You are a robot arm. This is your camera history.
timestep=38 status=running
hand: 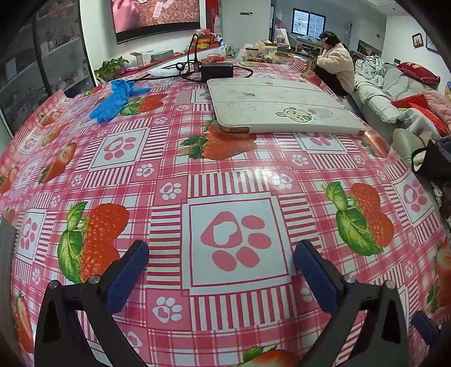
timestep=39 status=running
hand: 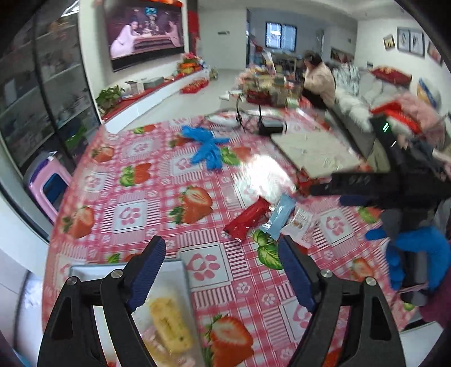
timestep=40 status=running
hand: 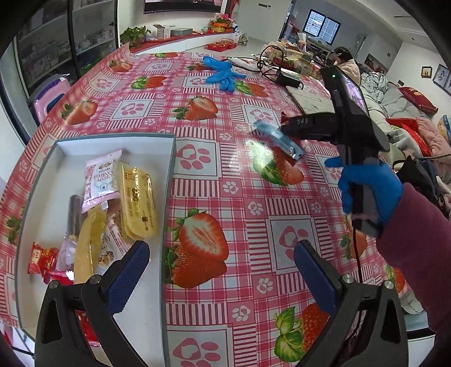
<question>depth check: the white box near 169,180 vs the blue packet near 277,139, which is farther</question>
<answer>blue packet</answer>
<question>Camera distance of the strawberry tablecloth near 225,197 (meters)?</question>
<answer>0.209</answer>
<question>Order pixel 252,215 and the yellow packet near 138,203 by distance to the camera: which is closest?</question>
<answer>yellow packet near 138,203</answer>
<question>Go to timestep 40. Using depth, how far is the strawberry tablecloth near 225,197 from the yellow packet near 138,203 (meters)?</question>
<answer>0.102</answer>
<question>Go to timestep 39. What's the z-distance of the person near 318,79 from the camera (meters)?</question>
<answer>1.278</answer>
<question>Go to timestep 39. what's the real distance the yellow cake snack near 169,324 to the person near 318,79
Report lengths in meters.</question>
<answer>2.024</answer>
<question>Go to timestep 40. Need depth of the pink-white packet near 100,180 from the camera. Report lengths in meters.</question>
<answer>0.162</answer>
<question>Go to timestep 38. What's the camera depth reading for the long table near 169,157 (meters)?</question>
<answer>0.164</answer>
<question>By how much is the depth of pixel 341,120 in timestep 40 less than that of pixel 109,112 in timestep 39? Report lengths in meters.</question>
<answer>1.243</answer>
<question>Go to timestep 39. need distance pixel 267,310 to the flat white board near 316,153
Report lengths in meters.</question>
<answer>0.395</answer>
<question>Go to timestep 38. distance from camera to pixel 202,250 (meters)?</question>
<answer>0.110</answer>
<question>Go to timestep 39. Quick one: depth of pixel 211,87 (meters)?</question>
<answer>2.735</answer>
